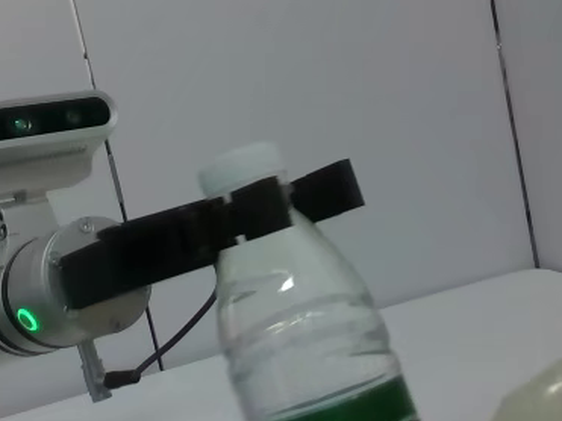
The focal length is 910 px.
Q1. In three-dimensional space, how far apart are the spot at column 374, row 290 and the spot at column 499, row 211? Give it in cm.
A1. About 15.1 centimeters, straight-line.

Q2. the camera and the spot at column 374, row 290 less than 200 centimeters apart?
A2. Yes.

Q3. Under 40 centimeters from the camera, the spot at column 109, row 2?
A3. No.

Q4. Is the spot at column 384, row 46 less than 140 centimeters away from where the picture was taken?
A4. Yes.

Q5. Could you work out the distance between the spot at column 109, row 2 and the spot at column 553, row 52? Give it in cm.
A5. Roughly 40.2 centimeters.

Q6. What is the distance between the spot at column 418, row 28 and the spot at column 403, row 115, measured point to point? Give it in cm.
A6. Looks like 8.6 centimeters.

